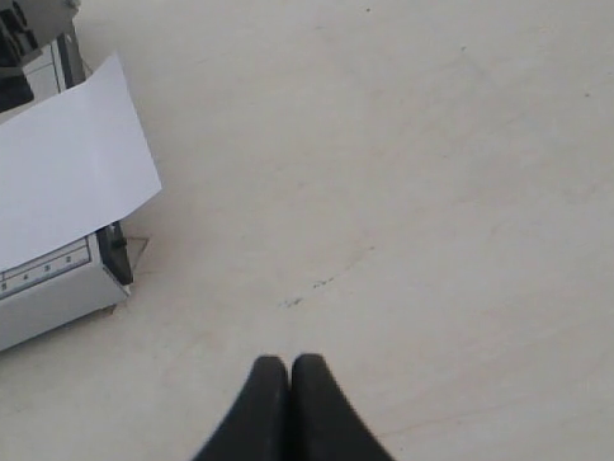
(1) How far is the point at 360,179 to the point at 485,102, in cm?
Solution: Just about 7.8 cm.
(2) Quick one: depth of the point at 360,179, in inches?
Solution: Roughly 12.5 in from the viewpoint.
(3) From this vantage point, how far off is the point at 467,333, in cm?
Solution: Roughly 26.1 cm from the viewpoint.
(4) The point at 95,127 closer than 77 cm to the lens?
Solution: yes
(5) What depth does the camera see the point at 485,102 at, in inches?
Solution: About 13.0 in.
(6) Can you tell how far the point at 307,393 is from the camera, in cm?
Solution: It's 10.0 cm away.
